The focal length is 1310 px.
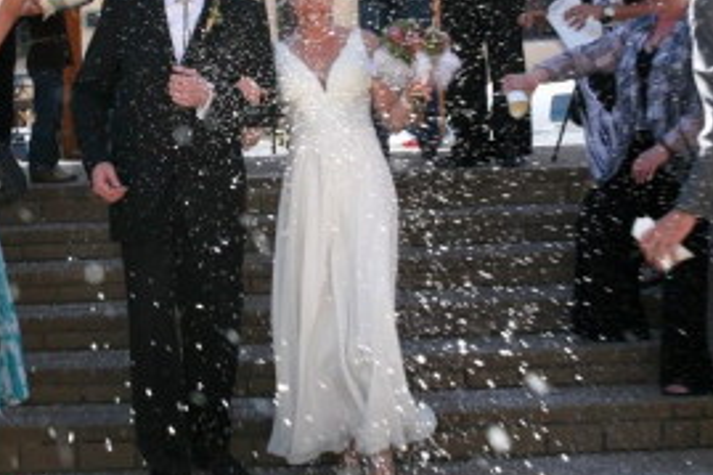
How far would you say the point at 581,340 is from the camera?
6.13 m

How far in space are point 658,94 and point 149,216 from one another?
2199mm

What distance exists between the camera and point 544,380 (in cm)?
592

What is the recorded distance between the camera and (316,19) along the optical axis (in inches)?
198

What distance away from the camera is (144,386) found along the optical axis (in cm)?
480

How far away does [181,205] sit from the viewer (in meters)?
4.85

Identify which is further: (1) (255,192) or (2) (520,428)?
(1) (255,192)

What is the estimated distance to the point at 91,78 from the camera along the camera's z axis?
4872 millimetres

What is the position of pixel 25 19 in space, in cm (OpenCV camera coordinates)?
(-227, -148, 873)

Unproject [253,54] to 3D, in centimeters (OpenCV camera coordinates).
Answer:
(-40, -70, 495)

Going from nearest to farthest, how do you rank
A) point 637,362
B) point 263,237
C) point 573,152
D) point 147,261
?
1. point 147,261
2. point 637,362
3. point 263,237
4. point 573,152

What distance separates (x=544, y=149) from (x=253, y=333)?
4356 millimetres

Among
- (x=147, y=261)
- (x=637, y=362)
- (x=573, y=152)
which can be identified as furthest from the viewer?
(x=573, y=152)

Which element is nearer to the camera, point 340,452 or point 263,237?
point 340,452

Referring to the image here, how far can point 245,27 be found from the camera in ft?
16.2

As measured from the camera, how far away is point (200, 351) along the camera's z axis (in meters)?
4.99

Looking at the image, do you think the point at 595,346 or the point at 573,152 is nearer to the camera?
the point at 595,346

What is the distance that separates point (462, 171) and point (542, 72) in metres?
1.34

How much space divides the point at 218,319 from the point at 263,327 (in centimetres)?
138

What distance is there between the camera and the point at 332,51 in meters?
5.10

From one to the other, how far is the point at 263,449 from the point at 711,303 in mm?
1946

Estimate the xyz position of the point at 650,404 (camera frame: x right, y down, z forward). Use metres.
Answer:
(1.22, 0.68, 5.65)

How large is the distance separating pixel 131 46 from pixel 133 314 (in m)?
1.00
